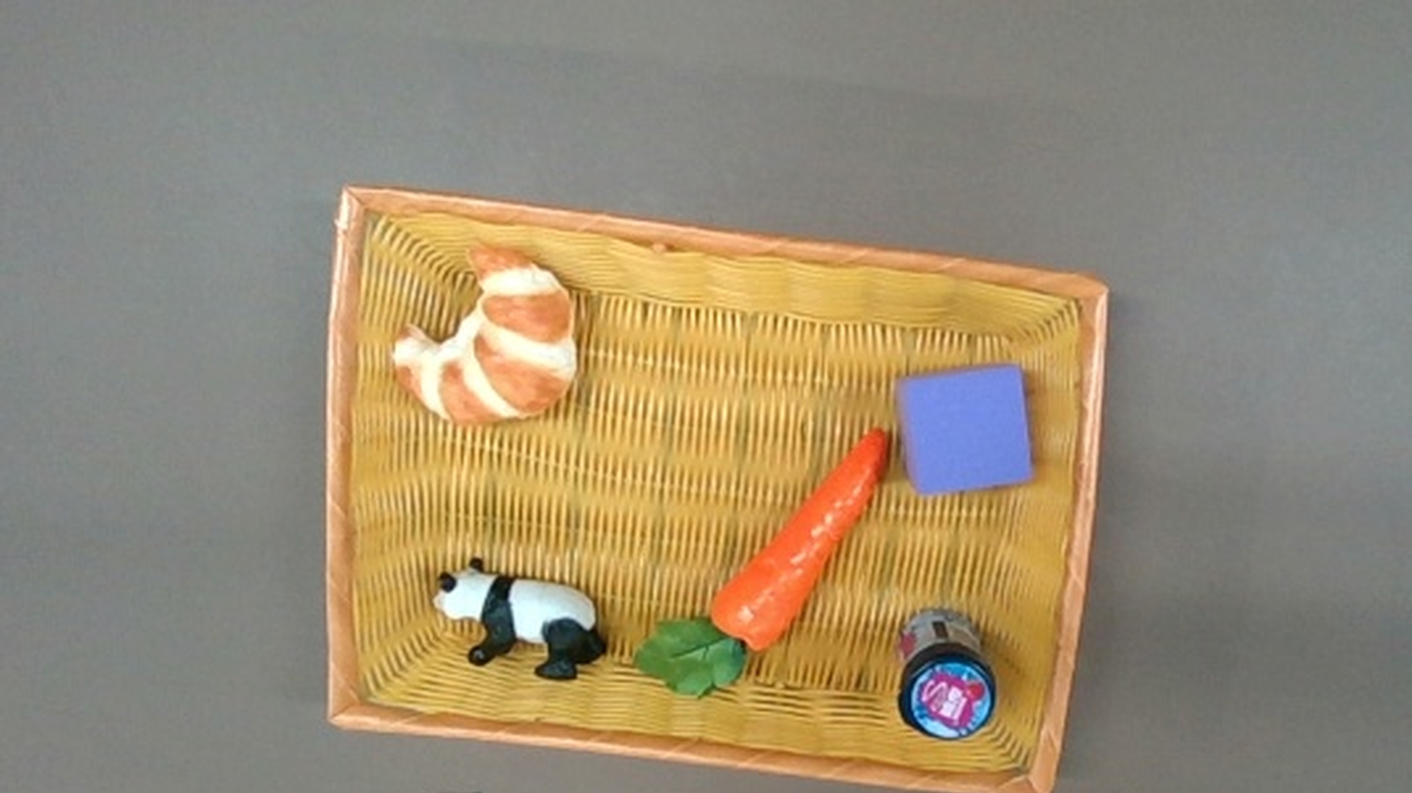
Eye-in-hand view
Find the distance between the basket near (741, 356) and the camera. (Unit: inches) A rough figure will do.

23 inches

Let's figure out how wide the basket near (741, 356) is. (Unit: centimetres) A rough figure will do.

28 centimetres

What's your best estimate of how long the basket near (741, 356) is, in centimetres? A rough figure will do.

40 centimetres

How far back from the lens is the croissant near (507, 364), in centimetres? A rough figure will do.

53 centimetres

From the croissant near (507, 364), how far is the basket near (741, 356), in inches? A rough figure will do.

5 inches

